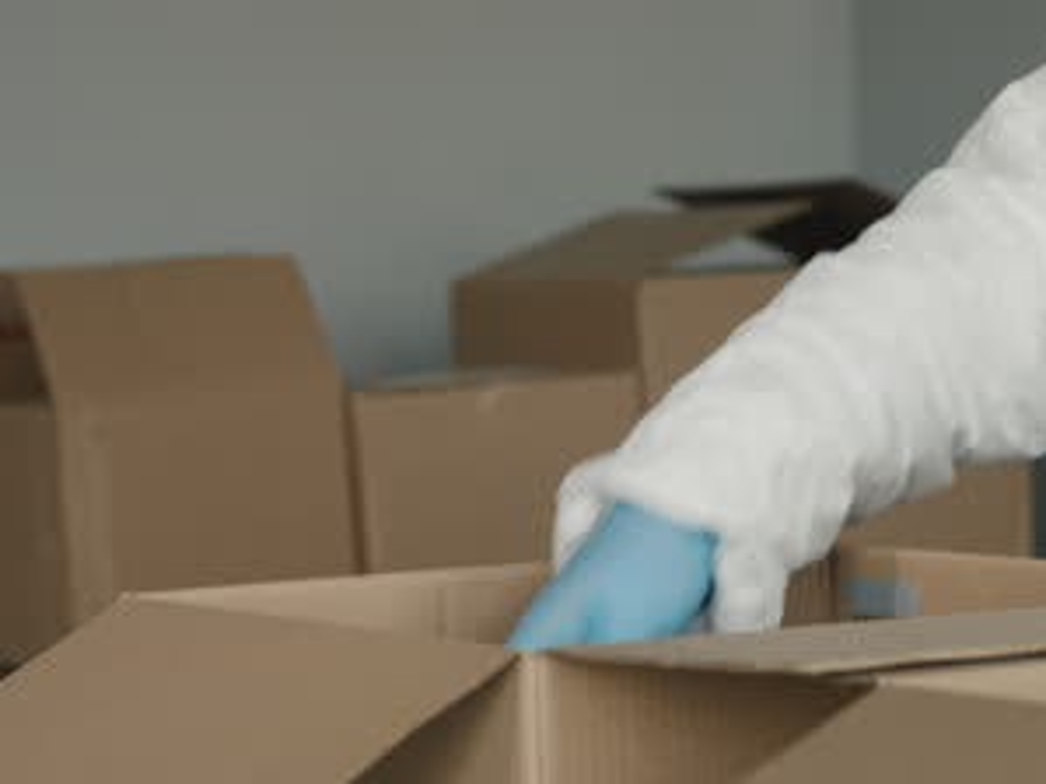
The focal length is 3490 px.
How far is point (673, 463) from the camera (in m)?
1.92
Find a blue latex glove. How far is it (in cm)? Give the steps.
Position in the image: (624, 586)
Edge pixels: (512, 638), (715, 540)
Size in pixels = sqrt((715 - 512)^2 + (638 - 540)^2) = 225 px
Actual size ≈ 12.1 cm
Depth = focal length * actual size / size in pixels = 3490 * 12.1 / 225 = 187.7 cm
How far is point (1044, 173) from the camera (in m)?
2.24
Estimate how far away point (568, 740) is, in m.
1.54
